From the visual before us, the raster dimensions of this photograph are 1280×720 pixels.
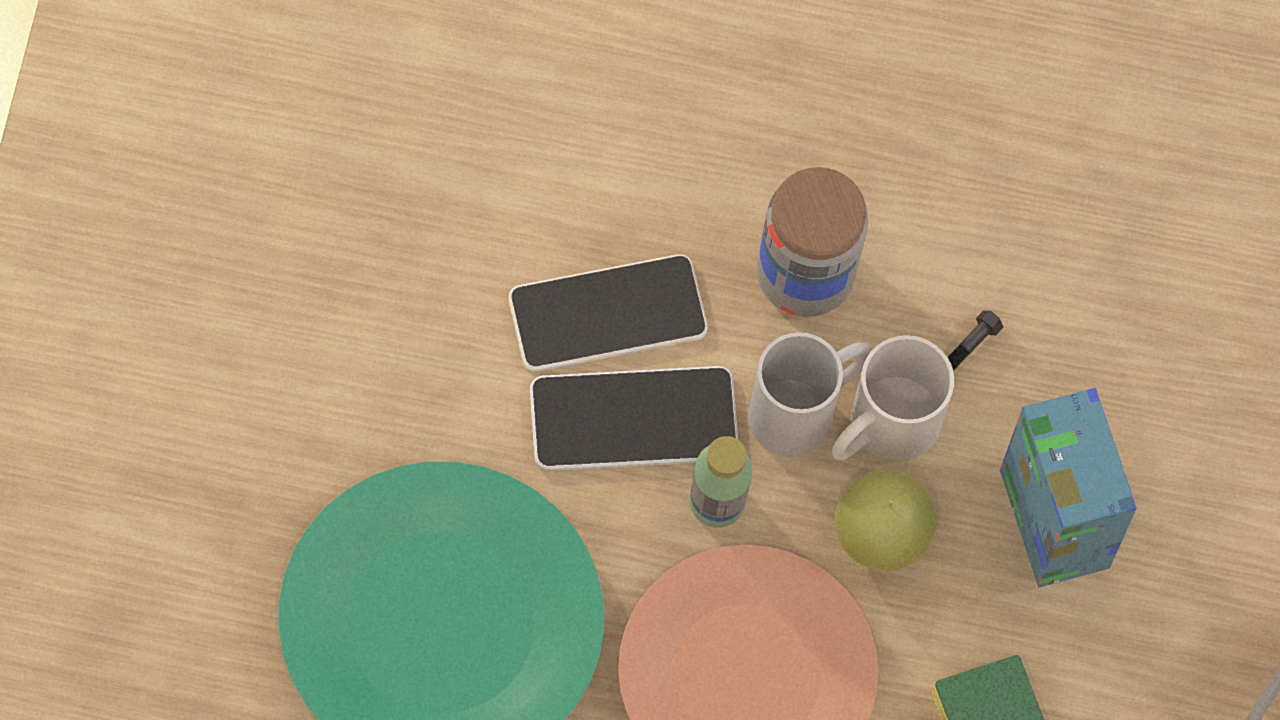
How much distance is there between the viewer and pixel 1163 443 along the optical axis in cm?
422.6

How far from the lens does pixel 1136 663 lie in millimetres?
4164

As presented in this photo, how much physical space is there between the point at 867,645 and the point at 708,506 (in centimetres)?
16.4

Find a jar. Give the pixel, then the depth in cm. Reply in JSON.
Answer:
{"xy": [812, 242], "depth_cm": 411.9}

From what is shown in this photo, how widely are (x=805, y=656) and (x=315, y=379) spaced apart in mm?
446

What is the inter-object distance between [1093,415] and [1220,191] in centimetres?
32.0

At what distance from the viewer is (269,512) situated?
4.170m

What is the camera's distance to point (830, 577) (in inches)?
163.60

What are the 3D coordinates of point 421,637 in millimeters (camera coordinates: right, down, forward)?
(-170, 216, 4138)

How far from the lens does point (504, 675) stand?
13.552ft

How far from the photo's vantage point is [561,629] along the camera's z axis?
13.577 feet

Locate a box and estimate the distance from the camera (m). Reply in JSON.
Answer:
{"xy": [1067, 487], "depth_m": 4.044}

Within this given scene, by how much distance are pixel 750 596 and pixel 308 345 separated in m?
0.404

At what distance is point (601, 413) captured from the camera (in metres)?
4.202

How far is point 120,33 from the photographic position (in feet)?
14.103

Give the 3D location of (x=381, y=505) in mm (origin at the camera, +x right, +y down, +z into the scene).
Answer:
(-202, 114, 4161)
